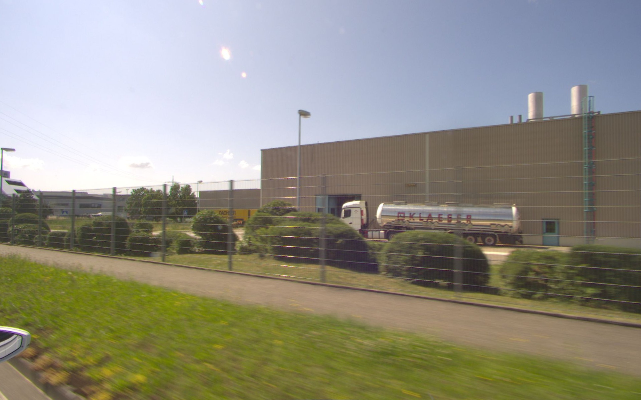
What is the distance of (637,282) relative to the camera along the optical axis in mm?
6189

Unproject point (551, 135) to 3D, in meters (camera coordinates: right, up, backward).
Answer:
(19.40, 5.70, -27.56)

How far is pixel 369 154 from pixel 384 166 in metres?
2.10

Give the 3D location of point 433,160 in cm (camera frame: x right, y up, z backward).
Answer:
(1099, 426, -3184)

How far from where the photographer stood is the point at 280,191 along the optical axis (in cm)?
3995

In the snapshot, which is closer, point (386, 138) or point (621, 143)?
point (621, 143)

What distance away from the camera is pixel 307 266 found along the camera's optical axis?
962cm

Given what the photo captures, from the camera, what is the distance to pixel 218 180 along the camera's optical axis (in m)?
7.97

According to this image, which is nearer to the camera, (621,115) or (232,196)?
(232,196)

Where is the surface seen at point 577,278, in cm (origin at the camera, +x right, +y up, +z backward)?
(551, -151, -705)

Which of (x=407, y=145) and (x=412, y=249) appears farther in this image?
(x=407, y=145)

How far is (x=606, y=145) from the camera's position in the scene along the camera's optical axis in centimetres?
2589

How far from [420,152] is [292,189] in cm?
1523

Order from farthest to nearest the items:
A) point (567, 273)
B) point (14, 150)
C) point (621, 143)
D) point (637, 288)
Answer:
point (14, 150) > point (621, 143) > point (567, 273) > point (637, 288)

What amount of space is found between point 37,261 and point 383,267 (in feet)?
29.2

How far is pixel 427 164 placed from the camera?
1266 inches

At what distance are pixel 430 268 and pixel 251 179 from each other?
4.96 metres

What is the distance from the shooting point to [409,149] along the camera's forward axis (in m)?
33.0

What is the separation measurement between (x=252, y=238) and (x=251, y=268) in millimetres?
3056

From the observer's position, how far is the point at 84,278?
6269 mm

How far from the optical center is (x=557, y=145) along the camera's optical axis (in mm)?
27363

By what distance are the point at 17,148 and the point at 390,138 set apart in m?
34.9

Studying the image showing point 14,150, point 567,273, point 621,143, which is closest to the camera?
point 567,273
